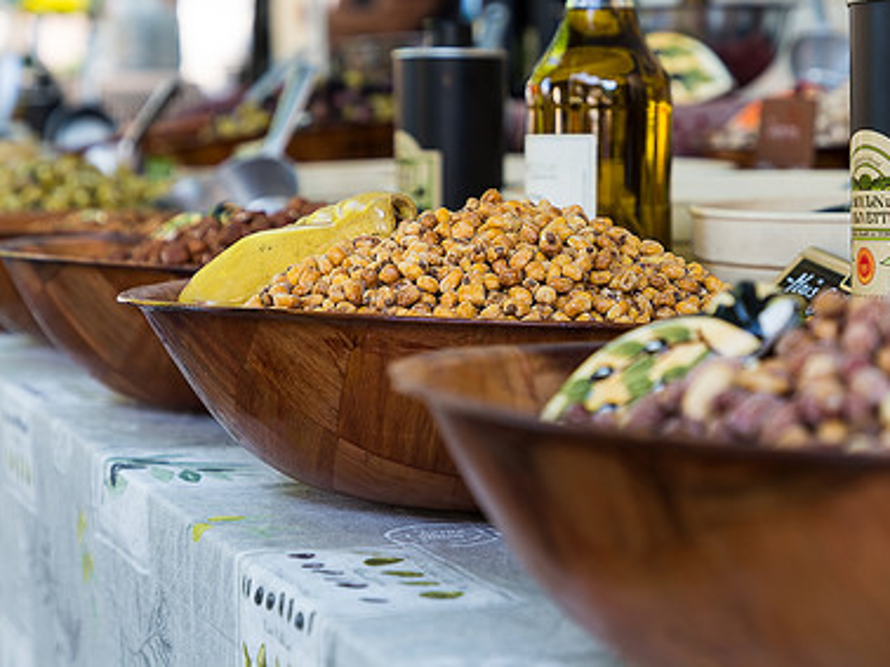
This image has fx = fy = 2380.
depth to the wooden bowl near (333, 390) (m)	1.3
camera range to the metal scoop near (271, 161) (m)	2.3
range to the spot at (530, 463) (m)	1.0
